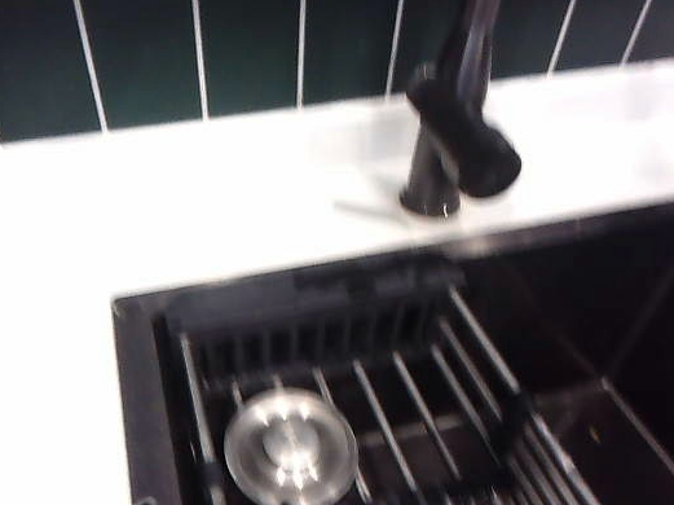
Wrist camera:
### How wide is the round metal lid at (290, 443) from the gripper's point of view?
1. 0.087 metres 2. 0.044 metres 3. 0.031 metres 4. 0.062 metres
1. 0.087 metres

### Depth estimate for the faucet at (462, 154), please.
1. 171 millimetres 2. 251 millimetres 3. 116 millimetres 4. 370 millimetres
4. 370 millimetres

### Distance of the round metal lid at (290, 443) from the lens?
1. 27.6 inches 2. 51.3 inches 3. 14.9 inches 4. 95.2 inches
3. 14.9 inches

